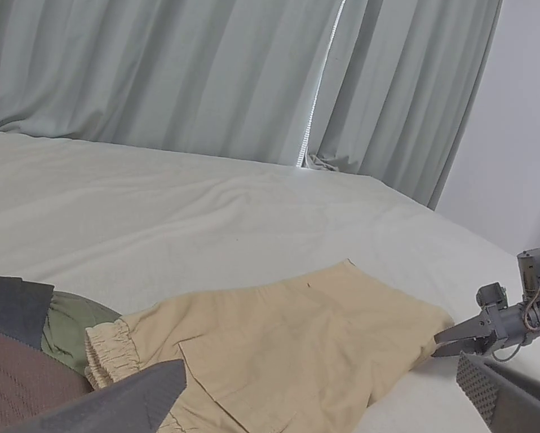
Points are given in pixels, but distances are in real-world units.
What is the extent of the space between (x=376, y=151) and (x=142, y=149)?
129.8cm

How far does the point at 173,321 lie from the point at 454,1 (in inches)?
84.35

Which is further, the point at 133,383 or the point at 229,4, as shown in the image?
the point at 229,4

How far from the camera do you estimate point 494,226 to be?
70.73 inches

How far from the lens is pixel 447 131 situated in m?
1.78

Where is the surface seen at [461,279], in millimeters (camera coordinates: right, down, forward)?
(478, 161, 630)

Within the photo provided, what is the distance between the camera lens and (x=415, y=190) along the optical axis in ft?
6.37

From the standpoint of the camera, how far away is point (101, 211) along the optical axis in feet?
1.76

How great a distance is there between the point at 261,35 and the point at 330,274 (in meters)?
1.02

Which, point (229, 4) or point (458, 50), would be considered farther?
point (458, 50)

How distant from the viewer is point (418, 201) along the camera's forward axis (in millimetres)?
2001

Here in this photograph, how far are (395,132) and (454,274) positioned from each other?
4.079 feet

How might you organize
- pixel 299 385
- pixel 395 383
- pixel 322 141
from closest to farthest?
pixel 299 385, pixel 395 383, pixel 322 141

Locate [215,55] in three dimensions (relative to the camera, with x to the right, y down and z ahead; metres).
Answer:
(-0.225, -0.621, 1.053)

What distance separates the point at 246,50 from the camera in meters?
1.09

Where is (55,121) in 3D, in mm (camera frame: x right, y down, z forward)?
(-761, -324, 894)

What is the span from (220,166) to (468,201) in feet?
6.18

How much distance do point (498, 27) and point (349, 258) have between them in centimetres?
235.5

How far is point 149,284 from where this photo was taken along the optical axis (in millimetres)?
394

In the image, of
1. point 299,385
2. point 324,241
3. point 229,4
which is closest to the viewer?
point 299,385

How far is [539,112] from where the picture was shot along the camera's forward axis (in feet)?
4.81

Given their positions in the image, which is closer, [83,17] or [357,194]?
[83,17]

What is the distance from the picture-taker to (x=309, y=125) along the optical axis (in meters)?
1.39
